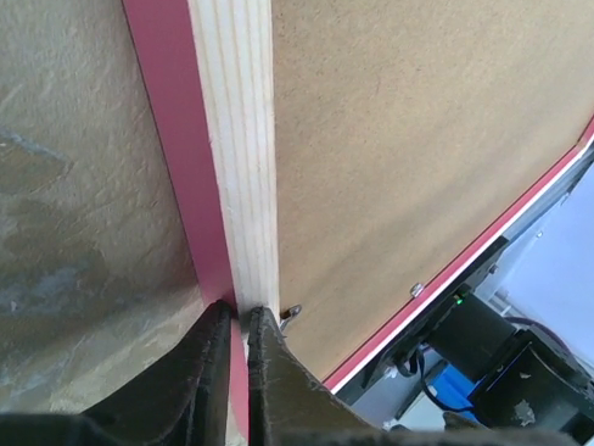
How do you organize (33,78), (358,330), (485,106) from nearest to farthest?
(33,78) < (485,106) < (358,330)

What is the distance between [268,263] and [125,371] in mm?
61

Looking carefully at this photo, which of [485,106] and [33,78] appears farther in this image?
[485,106]

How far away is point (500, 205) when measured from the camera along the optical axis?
34.9 cm

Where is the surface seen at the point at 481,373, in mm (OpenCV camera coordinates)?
(155, 127, 449)

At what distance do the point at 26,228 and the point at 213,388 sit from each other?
4.5 centimetres

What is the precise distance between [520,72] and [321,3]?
0.440 feet

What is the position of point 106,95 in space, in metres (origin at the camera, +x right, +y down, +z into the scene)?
(-0.033, -0.022, 0.089)

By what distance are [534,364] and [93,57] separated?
0.423 meters

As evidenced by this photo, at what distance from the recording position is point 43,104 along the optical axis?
81 millimetres

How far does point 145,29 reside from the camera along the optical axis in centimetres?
8.0

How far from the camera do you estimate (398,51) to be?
0.130 meters

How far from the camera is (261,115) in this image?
0.091 meters

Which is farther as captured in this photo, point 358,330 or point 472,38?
point 358,330

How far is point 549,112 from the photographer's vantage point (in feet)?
0.911

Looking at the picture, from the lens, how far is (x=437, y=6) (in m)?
0.131

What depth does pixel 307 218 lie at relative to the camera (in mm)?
154

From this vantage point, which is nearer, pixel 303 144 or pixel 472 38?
pixel 303 144

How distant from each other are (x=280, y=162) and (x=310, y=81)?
2.1 cm

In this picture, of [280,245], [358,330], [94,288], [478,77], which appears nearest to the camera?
[94,288]

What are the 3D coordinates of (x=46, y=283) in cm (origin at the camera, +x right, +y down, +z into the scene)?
(-5.3, 1.3, 10.7)

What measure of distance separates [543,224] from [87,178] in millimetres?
689

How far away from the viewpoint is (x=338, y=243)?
18.5cm
